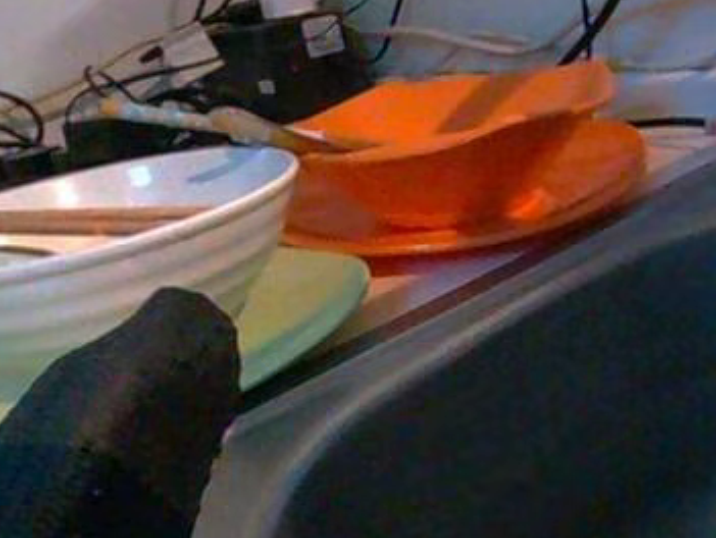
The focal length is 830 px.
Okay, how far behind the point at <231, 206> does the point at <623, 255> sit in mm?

89 millimeters

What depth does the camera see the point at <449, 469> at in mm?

310 millimeters

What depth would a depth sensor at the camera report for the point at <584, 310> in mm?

355 millimeters

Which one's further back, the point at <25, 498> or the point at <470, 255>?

The point at <470, 255>

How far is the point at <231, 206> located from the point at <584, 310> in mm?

165 millimeters

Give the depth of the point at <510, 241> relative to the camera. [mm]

393 millimeters

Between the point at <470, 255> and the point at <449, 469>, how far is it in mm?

121 millimeters

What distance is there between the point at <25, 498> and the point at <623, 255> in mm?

340 millimeters

